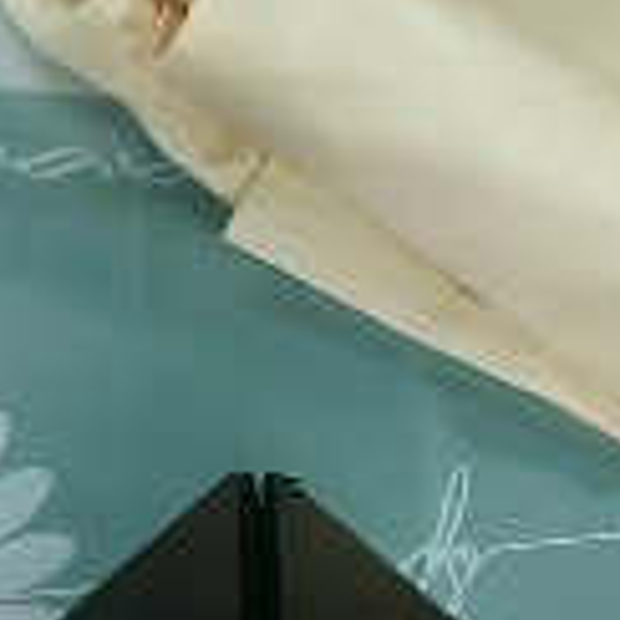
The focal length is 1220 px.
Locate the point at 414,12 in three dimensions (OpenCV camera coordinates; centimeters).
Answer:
(3.0, -8.5, 35.1)

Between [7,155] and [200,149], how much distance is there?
5.1cm

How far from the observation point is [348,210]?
14.09 inches

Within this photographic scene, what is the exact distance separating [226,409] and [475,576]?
0.100m

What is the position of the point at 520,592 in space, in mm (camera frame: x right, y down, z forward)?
(67, 89, 387)

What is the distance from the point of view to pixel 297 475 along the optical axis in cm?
35.1

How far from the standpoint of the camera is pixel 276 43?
32.1 cm

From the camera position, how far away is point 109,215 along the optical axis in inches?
12.96

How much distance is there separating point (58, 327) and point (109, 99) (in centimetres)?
6.4

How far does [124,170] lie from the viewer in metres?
0.332

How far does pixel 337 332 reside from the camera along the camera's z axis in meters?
0.360

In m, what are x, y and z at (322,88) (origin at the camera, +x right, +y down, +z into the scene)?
(0.003, -0.059, 0.329)

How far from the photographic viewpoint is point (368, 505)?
0.362 meters

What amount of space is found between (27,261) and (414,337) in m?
0.119

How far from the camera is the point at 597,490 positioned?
1.323 feet

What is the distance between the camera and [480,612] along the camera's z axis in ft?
1.247

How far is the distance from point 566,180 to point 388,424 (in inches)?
3.56
